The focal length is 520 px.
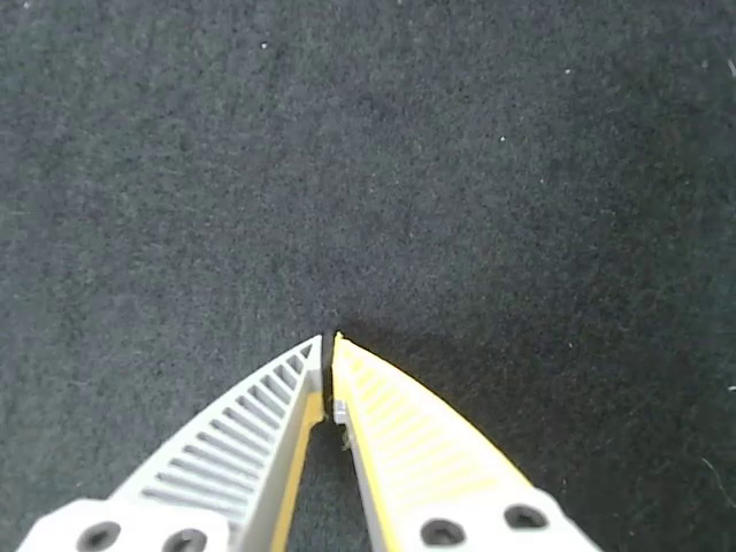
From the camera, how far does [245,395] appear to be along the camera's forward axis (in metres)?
0.113

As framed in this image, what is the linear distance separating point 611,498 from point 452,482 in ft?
0.298

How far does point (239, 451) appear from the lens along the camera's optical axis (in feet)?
0.315

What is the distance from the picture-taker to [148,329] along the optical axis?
6.49 inches

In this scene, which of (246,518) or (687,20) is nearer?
(246,518)

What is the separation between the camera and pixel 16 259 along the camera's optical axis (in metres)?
0.169

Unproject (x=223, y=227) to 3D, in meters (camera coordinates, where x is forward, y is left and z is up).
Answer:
(0.167, 0.046, 0.015)

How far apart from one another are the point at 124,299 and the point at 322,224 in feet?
0.221

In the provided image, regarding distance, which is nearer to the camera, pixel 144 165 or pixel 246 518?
pixel 246 518

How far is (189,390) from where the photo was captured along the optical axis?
16.3cm

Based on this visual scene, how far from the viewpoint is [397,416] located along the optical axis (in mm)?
106

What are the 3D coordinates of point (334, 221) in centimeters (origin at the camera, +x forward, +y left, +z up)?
(16.6, 1.1, 1.7)

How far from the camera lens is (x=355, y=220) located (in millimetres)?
165

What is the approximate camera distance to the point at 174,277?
16.6 cm

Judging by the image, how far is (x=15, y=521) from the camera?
16.1 centimetres

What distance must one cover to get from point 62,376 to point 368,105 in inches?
5.10

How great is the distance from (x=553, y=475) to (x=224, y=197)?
0.434 feet

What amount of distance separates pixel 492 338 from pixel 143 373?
0.359 ft

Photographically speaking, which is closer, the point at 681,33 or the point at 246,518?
the point at 246,518

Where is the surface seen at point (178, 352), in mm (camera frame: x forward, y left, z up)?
(164, 60, -25)

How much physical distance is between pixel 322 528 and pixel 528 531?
0.337 feet
